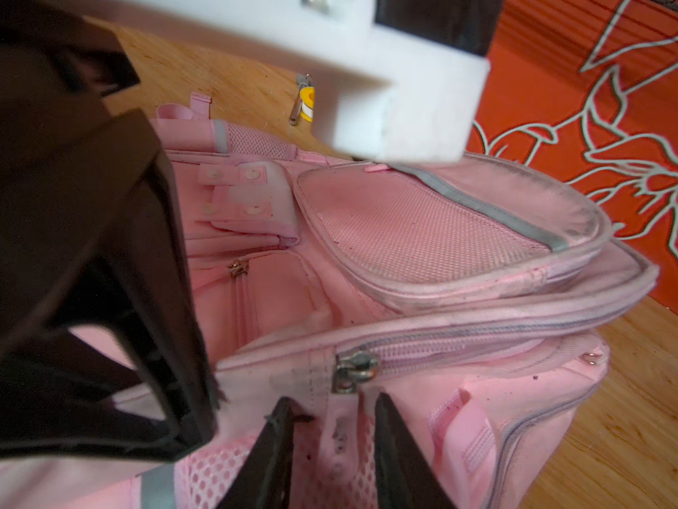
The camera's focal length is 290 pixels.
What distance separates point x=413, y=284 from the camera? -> Roughly 125 millimetres.
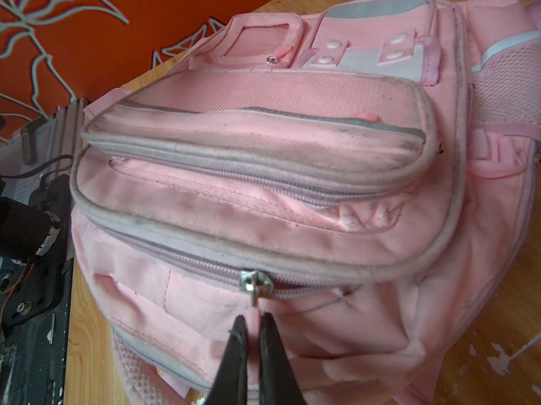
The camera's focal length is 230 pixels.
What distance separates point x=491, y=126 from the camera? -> Roughly 161 millimetres.
